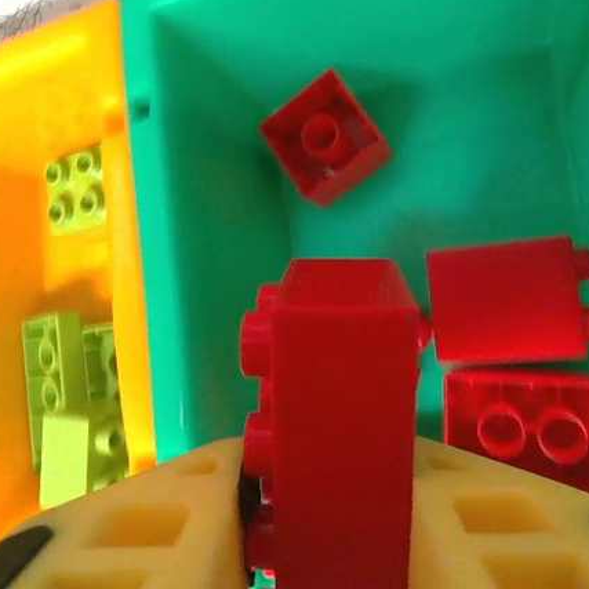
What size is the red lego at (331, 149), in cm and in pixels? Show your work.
True span ≈ 3.5 cm
Edges: (293, 99), (356, 183)
Span in pixels = sqrt((356 - 293)^2 + (183 - 99)^2) = 105 px
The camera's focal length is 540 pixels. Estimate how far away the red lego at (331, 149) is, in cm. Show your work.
Distance from the camera = focal length * true span / span in pixels = 540 * 3.5 / 105 = 18.0 cm
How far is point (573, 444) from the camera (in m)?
0.145
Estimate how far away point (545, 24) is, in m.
0.157
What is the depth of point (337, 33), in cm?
15.4
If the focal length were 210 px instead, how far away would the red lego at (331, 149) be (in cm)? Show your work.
Distance from the camera = focal length * true span / span in pixels = 210 * 3.5 / 105 = 7.0 cm
